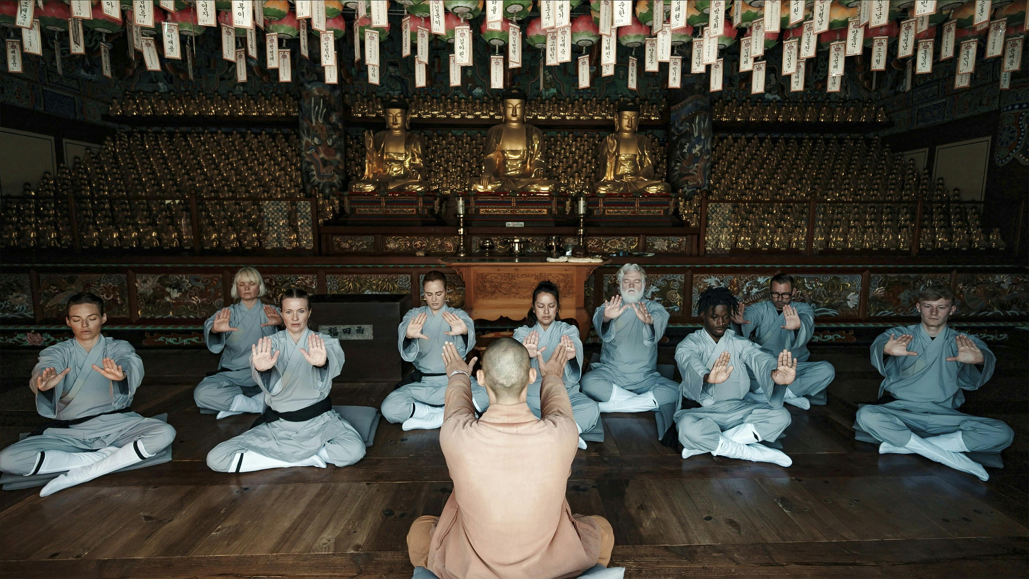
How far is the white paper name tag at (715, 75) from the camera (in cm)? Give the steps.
Opposite edges: (717, 58), (716, 91)
Real size ≈ 32.3 cm
Apparent size = sqrt((717 - 716)^2 + (91 - 58)^2) = 33 px
Focal length ≈ 530 px
Depth = focal length * real size / apparent size = 530 * 32.3 / 33 = 518.8 cm
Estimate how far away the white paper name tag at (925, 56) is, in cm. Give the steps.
Opposite edges: (926, 39), (923, 73)
Real size ≈ 32.1 cm
Apparent size = sqrt((926 - 923)^2 + (73 - 39)^2) = 34 px
Depth = focal length * real size / apparent size = 530 * 32.1 / 34 = 500.4 cm
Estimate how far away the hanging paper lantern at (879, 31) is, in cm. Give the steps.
Opposite edges: (864, 38), (898, 30)
Real size ≈ 36.9 cm
Apparent size = sqrt((898 - 864)^2 + (38 - 30)^2) = 35 px
Depth = focal length * real size / apparent size = 530 * 36.9 / 35 = 558.8 cm
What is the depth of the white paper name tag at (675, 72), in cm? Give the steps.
Opposite edges: (675, 56), (674, 88)
Real size ≈ 32.5 cm
Apparent size = sqrt((675 - 674)^2 + (88 - 56)^2) = 32 px
Depth = focal length * real size / apparent size = 530 * 32.5 / 32 = 538.3 cm
